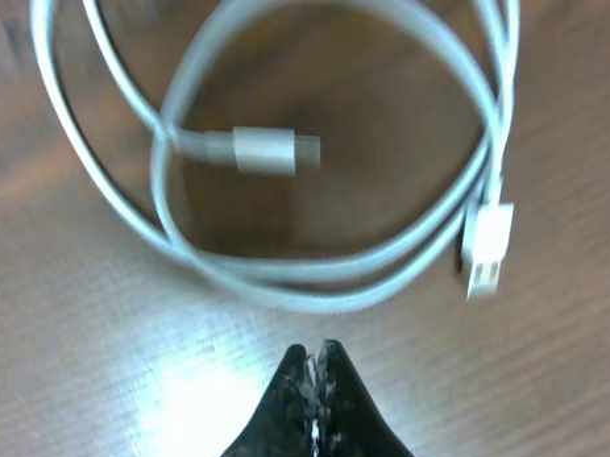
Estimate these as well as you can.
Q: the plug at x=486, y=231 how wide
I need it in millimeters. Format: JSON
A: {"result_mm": 14}
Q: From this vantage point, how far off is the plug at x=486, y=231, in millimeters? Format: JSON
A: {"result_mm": 132}
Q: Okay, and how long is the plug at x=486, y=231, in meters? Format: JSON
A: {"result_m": 0.030}
